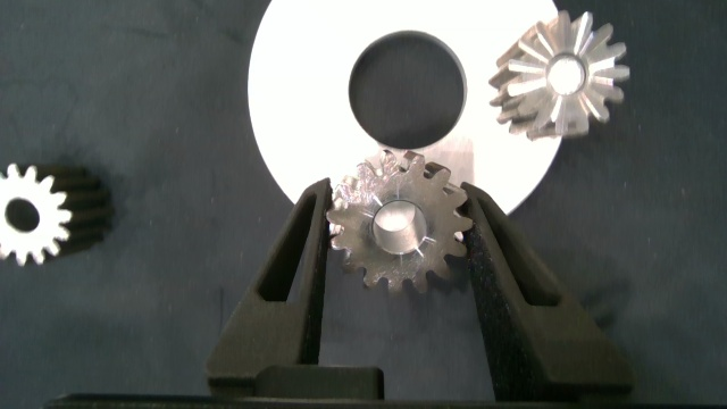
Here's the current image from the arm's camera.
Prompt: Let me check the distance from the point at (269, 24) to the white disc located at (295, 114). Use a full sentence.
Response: The vector from the point at (269, 24) to the white disc located at (295, 114) has a length of 0.04 m.

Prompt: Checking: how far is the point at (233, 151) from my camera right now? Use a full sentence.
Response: The distance from the camera to the point at (233, 151) is 0.17 m.

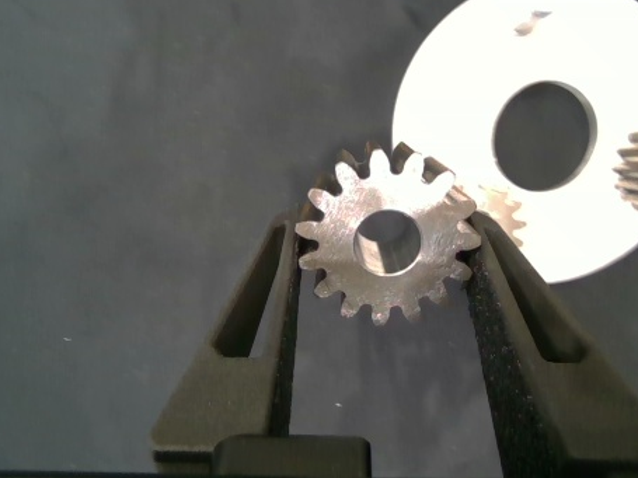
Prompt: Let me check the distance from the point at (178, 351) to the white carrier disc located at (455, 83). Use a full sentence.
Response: The vector from the point at (178, 351) to the white carrier disc located at (455, 83) has a length of 0.18 m.

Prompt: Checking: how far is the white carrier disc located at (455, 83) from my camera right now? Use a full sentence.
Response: The distance from the camera to the white carrier disc located at (455, 83) is 0.20 m.

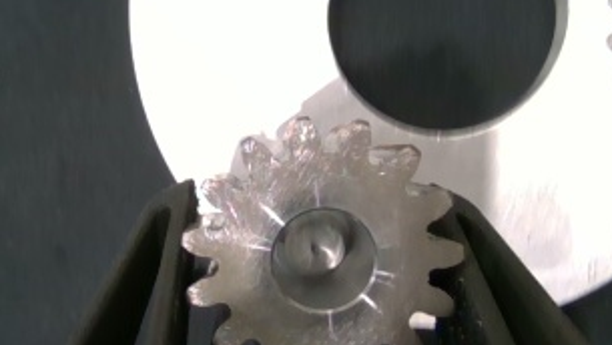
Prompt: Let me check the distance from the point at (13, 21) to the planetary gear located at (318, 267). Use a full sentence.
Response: The vector from the point at (13, 21) to the planetary gear located at (318, 267) has a length of 0.10 m.

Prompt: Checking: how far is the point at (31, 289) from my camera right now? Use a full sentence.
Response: The distance from the camera to the point at (31, 289) is 0.16 m.

